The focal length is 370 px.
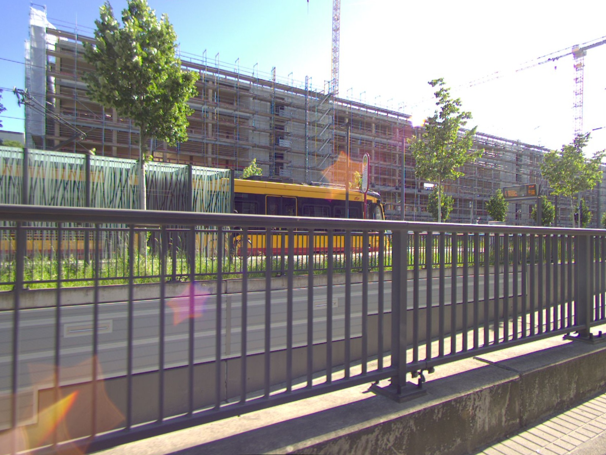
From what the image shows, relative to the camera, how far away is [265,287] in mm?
8090

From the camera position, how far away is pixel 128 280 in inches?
280

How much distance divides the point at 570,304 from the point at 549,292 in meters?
0.49

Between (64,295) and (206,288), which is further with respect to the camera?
(206,288)

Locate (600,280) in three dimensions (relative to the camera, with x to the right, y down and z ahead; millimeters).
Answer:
(3021, 518, 3955)

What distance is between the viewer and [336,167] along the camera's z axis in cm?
6370

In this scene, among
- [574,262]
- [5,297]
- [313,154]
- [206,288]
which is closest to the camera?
[574,262]

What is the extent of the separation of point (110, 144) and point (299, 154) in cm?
2441

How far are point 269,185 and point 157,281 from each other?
9044 mm

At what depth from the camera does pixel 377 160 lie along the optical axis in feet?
197

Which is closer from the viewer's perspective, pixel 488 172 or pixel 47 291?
pixel 47 291

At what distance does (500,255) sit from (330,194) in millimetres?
14240

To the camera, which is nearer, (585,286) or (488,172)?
(585,286)

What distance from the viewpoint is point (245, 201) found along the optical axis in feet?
56.9

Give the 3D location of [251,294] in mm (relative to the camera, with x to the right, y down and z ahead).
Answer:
(-1104, 1360, 7866)

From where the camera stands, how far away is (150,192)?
934 centimetres

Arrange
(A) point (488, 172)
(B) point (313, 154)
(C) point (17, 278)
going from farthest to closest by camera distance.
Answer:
(A) point (488, 172) → (B) point (313, 154) → (C) point (17, 278)

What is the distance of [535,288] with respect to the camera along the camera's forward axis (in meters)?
3.27

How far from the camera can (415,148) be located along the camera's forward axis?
13.6 meters

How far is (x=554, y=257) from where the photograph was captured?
336 centimetres

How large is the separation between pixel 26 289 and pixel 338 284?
633 centimetres

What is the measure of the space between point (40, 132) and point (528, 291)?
42595 millimetres

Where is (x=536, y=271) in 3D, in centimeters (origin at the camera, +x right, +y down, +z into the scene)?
(197, 36, 326)
